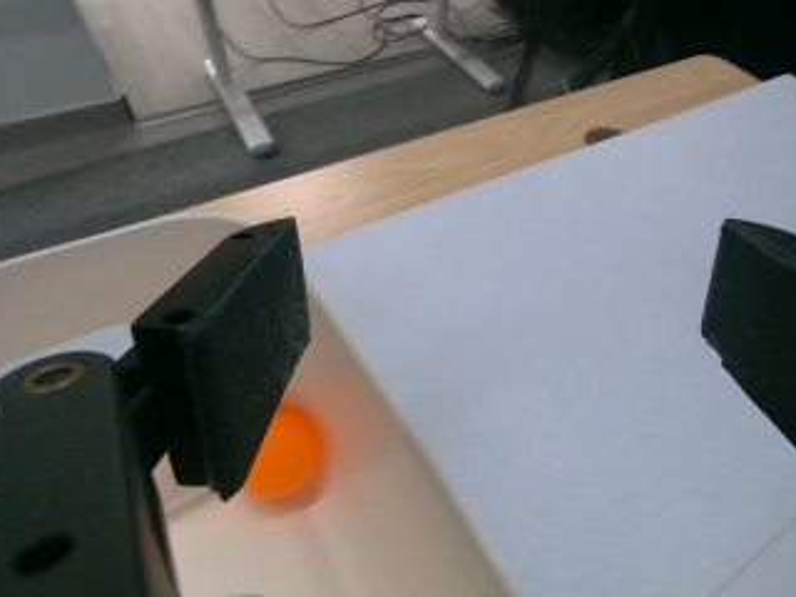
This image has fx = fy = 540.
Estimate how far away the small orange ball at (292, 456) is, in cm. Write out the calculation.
True span ≈ 4.3 cm
Endpoints: (273, 503), (311, 413)
Span in the image = √((311 − 273)² + (503 − 413)²) = 98 px
Distance = focal length × true span / span in the image = 540 × 4.3 / 98 = 23.7 cm
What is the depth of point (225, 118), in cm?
162.5
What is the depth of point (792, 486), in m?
0.288
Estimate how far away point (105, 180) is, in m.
1.402
